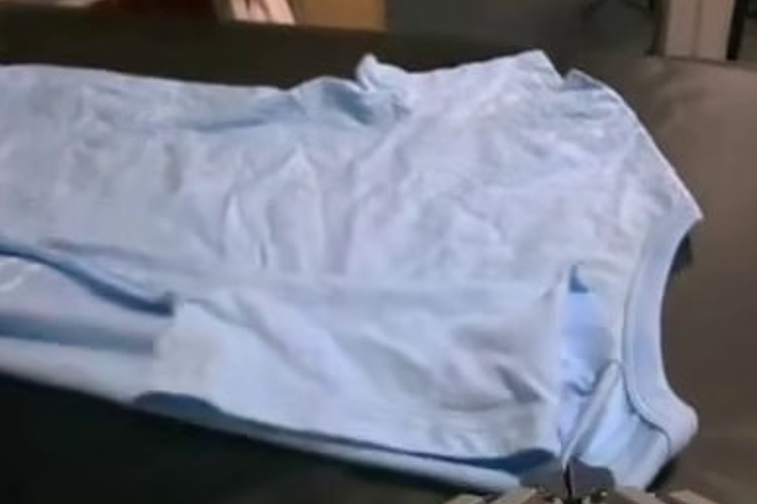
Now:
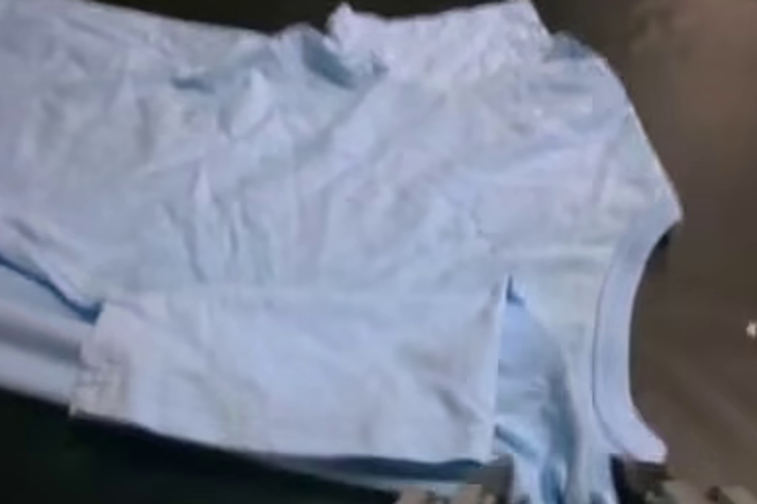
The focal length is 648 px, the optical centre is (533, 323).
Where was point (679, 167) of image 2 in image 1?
[713, 248]
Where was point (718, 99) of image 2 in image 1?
[751, 173]
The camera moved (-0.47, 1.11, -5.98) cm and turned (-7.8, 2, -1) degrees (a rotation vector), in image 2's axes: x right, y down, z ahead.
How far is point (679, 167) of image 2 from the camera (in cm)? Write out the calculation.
Same point in image 1: (713, 248)
Lens distortion: small
Without the rotation = (713, 248) rotated by (7.8, -2, 1) degrees = (695, 161)
Shift in x = 695 − 679 = 16 px
Pixels from centre = 695 − 533 = 162 px
Depth = (focal length × move right − pixels from centre × move ahead) ÷ shift = (648 × (-0.47) − 162 × (-5.98)) ÷ 16 = (-304.56 − (-968.76)) ÷ 16 = 664.2 ÷ 16 = 41.5 cm
